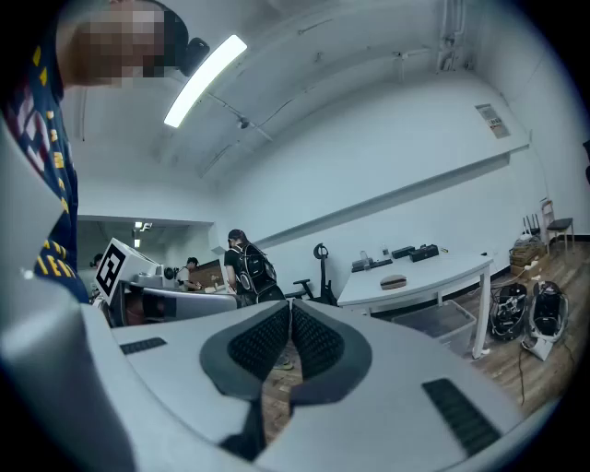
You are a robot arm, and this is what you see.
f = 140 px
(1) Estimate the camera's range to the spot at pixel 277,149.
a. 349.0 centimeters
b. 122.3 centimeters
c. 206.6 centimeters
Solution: c
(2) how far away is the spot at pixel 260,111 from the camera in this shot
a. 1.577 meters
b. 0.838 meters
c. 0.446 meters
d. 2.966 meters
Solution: a
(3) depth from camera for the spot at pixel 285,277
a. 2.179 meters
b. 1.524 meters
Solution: a
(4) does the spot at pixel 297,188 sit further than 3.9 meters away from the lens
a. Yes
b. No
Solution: b
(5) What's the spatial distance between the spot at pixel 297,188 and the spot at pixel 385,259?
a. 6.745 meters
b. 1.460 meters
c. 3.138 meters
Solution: b
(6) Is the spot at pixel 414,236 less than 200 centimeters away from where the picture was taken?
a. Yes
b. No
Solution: a
